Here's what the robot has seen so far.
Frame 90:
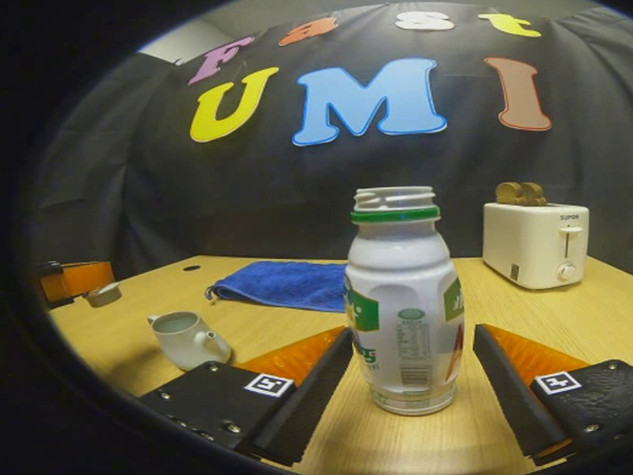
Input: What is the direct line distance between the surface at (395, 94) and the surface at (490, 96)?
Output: 22.3 cm.
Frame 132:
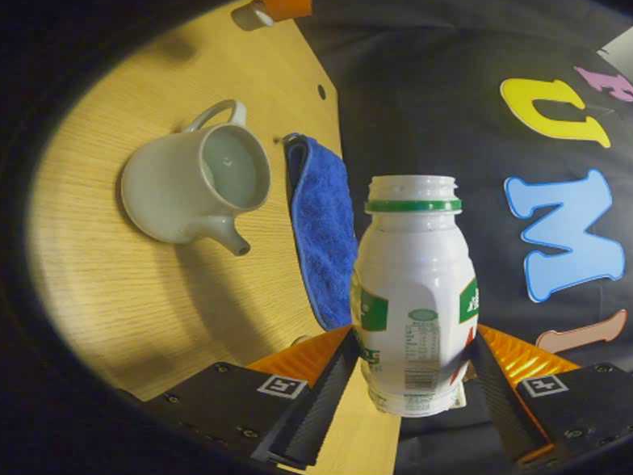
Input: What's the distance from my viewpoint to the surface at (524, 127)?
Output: 37.8 cm.
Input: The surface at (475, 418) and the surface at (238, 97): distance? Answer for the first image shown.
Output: 91.5 cm.
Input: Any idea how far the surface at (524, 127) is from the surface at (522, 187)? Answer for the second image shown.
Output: 20.1 cm.
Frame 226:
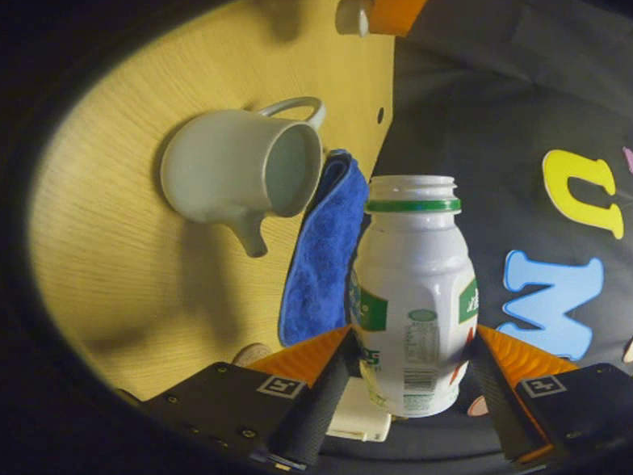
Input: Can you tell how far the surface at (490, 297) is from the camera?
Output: 43.7 cm.
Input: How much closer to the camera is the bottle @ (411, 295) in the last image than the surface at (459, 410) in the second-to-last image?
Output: 32.3 cm.
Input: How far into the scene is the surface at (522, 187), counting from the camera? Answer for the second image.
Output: 39.8 cm.
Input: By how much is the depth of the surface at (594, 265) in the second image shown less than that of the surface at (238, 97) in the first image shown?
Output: 30.8 cm.
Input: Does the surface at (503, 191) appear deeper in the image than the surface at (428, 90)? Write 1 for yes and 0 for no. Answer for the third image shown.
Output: 0
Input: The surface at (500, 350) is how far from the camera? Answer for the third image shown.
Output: 7.7 cm.
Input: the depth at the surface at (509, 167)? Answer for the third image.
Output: 44.2 cm.
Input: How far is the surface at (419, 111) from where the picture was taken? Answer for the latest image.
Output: 55.4 cm.
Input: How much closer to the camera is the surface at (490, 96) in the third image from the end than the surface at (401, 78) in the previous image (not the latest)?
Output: 15.4 cm.
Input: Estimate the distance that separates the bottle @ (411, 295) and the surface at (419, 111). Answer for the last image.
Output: 67.6 cm.
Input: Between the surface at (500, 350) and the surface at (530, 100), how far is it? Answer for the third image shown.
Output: 79.4 cm.
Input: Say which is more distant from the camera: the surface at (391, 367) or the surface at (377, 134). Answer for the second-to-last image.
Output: The surface at (377, 134).
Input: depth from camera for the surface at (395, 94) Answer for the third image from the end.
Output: 43.7 cm.
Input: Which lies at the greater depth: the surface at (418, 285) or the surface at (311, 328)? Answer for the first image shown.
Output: The surface at (311, 328).
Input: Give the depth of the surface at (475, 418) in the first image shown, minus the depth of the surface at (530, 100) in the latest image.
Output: -27.7 cm.
